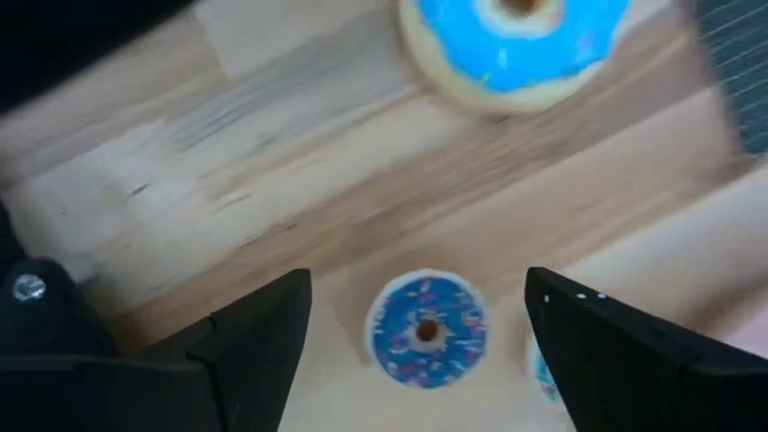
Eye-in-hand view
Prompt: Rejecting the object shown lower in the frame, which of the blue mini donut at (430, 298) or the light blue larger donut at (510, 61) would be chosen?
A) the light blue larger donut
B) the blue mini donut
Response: A)

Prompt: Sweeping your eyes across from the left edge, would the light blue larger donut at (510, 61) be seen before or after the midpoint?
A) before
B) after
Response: B)

